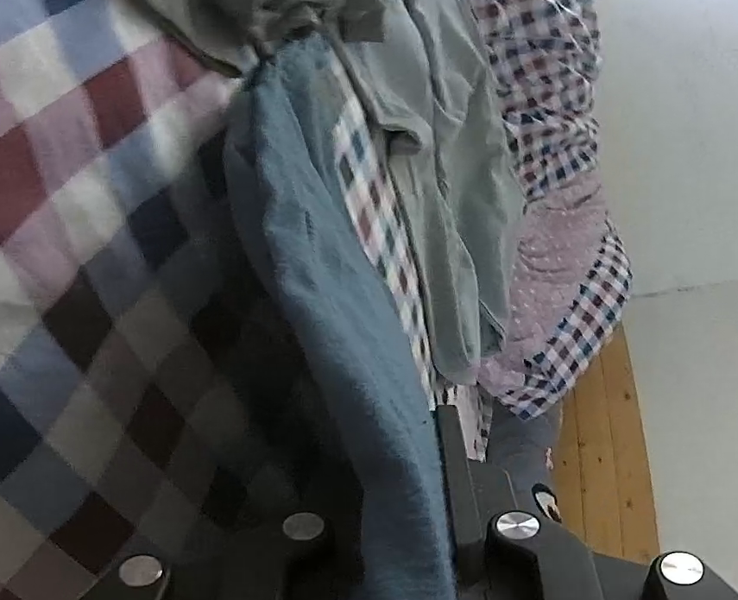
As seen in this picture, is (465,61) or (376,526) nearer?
(376,526)

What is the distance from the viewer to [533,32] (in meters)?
0.828

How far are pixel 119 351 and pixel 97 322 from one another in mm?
14

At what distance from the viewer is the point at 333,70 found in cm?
41.3

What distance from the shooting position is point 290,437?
26.2 centimetres

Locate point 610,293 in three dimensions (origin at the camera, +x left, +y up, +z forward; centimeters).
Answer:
(-53.0, 1.1, 108.7)

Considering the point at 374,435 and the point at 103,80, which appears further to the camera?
the point at 103,80

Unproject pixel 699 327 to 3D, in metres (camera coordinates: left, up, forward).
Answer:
(-1.131, -0.102, 1.574)

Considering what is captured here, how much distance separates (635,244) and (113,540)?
1801 mm

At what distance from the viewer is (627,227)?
1598 millimetres

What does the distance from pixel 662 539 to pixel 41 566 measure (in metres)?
1.432

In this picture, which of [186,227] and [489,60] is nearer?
[186,227]

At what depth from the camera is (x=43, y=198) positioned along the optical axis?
0.437ft

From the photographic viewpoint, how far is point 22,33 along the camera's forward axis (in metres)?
0.117

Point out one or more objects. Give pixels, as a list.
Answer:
- blue garment [330, 292]

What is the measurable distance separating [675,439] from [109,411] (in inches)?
61.73

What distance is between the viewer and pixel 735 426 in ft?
4.196

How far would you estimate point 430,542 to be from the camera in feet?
0.243
